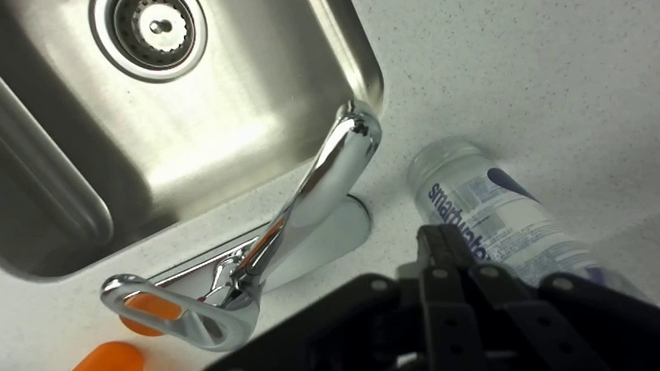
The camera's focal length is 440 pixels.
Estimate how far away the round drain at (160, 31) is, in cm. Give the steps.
True span ≈ 11.6 cm
Edges: (94, 31), (205, 31)
Span in the image = 205 − 94 = 111 px
Distance from the camera = focal length × true span / span in the image = 440 × 11.6 / 111 = 46.0 cm
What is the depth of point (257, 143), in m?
0.523
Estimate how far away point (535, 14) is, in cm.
34.9
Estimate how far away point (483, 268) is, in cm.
12.9
